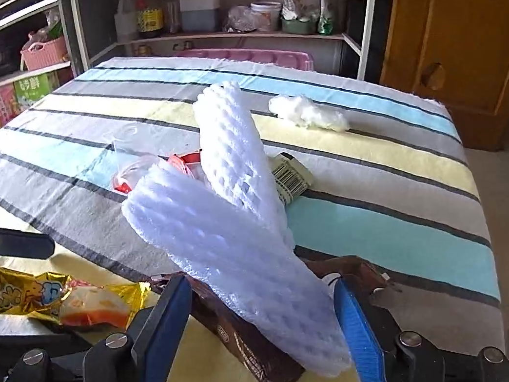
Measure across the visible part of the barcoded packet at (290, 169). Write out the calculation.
Physical span ≈ 3.4 cm
Edge pixels: (285, 151), (298, 196)
Apparent span = √((298 − 285)² + (196 − 151)²) = 47 px
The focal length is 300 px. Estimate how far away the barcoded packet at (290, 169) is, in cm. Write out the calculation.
Depth = focal length × physical span / apparent span = 300 × 3.4 / 47 = 21.7 cm
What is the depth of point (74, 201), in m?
0.20
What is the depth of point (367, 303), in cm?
9.3
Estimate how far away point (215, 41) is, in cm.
113.1
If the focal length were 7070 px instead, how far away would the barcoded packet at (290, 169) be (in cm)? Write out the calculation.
Depth = focal length × physical span / apparent span = 7070 × 3.4 / 47 = 511.4 cm
